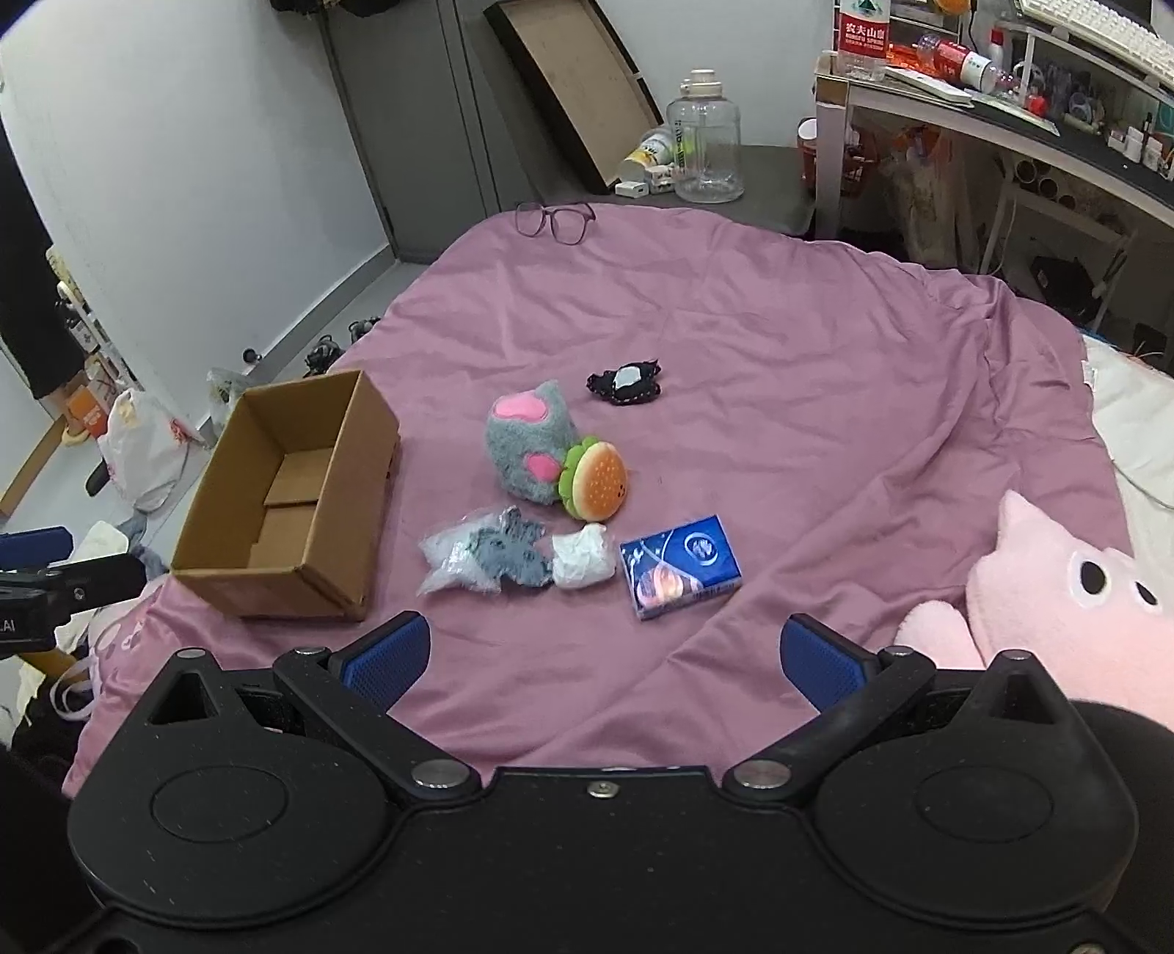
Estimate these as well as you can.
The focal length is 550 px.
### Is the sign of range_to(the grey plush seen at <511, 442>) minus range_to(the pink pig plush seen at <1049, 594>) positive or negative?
positive

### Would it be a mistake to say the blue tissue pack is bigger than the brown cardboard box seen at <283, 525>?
yes

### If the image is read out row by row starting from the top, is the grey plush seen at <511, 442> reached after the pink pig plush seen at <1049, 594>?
no

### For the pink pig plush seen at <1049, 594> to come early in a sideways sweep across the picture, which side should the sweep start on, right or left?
right

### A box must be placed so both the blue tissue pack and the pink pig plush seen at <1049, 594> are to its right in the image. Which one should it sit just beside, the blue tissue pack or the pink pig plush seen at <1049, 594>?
the blue tissue pack

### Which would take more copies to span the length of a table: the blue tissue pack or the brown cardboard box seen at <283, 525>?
the blue tissue pack

